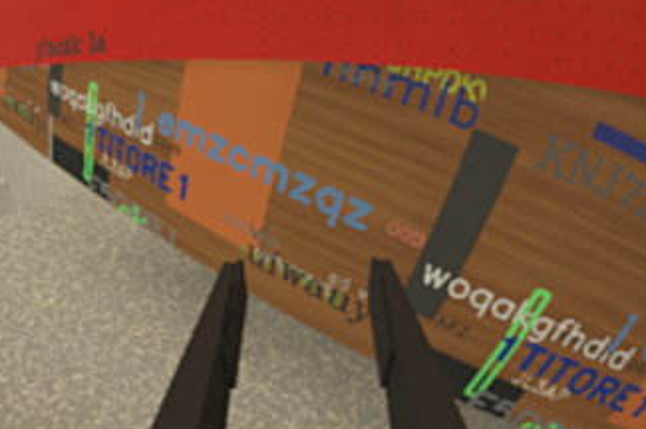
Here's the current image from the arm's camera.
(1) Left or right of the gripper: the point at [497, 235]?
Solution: right
